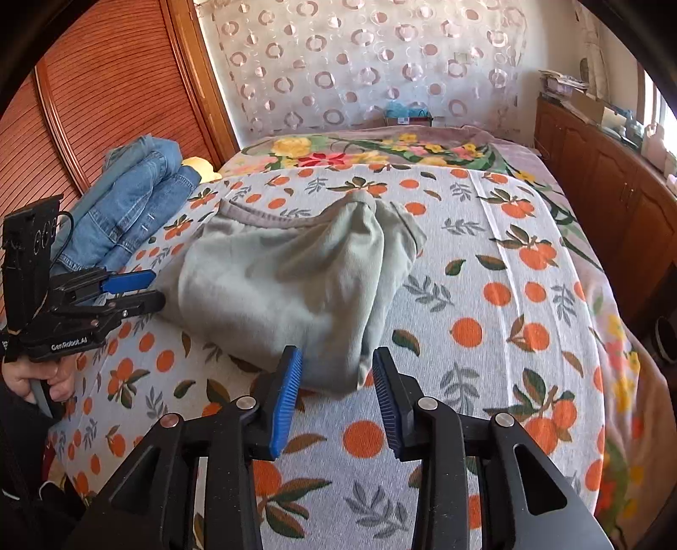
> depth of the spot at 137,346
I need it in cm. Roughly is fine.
18 cm or so.
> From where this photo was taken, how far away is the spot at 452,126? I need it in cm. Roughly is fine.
Close to 149 cm.
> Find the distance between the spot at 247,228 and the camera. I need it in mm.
Roughly 215 mm from the viewpoint.
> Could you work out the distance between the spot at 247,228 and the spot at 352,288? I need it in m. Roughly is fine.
Straight line: 0.12 m.
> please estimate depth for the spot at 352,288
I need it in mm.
Estimated at 141 mm.
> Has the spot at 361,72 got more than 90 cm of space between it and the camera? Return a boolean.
True
